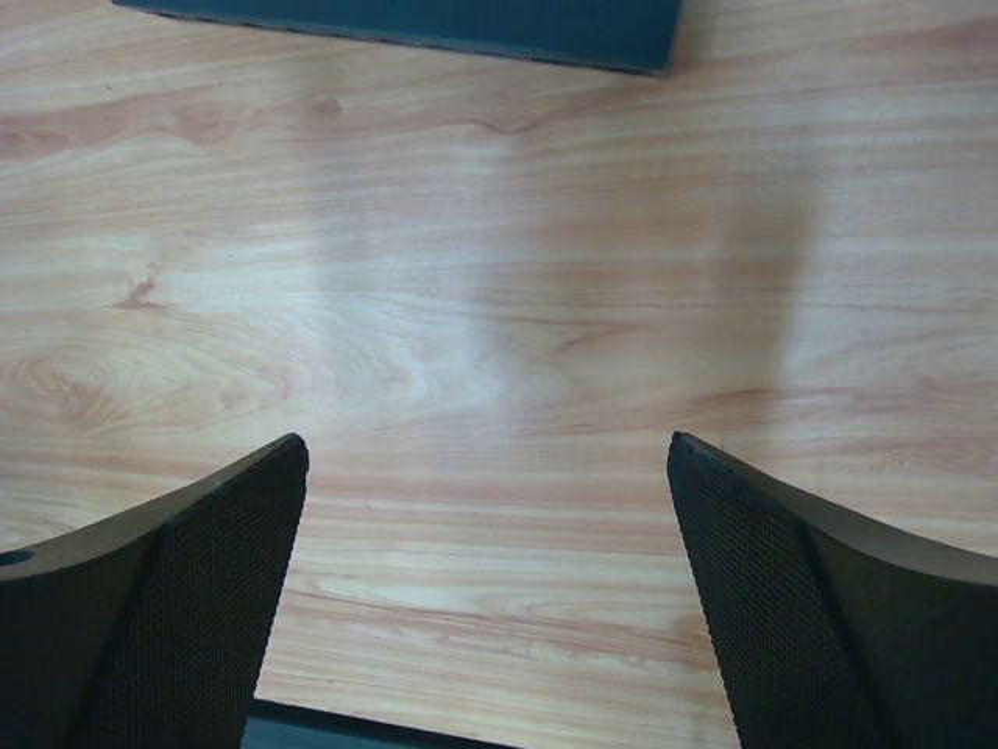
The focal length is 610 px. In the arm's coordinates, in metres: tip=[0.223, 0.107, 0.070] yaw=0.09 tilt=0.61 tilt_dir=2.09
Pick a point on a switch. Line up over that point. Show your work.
Switch: pixel (437, 24)
Going straight down, the gripper lands at: (537, 381)
Gap right in the image ≈ -0.023 m
Gap up in the image ≈ 0.102 m
Image right, in the arm's axes = (cos(yaw), sin(yaw)) = (cos(0.09), sin(0.09)) = (0.996, 0.090)
Image up, in the arm's axes = (-sin(yaw), cos(yaw)) = (-0.090, 0.996)
Move = gap right · image right + gap up · image up = -0.023 · (0.996, 0.090) + 0.102 · (-0.090, 0.996) = (-0.032, 0.100) m
New position = tip + move = (0.223, 0.107) + (-0.032, 0.100) = (0.191, 0.207) m
Length of the move = √((-0.032)² + 0.100²) = 0.105 m
Already lined up (within 0.02 m)? 0.105 ≥ 0.02, so no
